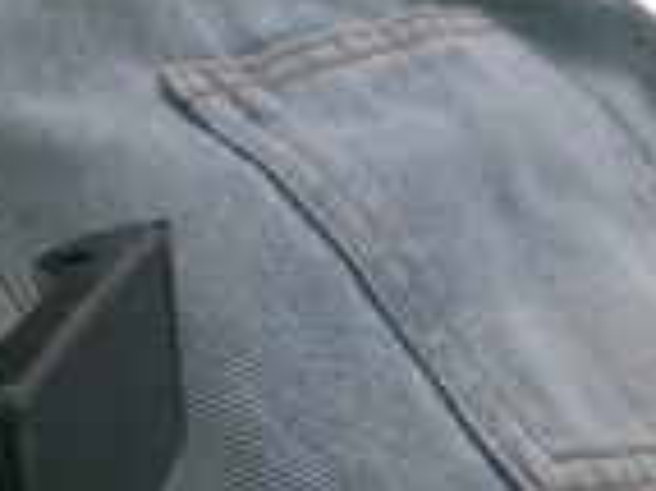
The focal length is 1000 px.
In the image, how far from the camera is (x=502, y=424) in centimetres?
14.9

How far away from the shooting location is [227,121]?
164 mm

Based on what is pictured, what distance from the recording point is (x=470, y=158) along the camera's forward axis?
18.2cm

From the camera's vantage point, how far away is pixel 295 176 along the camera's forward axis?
0.158 metres

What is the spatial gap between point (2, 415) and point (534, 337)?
0.112 meters

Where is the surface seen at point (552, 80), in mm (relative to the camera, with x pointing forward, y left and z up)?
(218, -50, 37)

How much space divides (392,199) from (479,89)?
0.044 meters

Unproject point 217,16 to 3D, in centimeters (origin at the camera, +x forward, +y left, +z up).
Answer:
(18.2, 1.9, 4.1)

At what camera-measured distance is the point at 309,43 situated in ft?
0.611

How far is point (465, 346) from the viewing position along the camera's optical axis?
154mm

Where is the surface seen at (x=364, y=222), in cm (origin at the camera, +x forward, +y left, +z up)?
(15.8, -0.6, 0.4)

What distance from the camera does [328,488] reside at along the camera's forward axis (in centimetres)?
12.9

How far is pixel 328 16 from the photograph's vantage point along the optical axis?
197mm

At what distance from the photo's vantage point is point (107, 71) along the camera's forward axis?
16.7cm
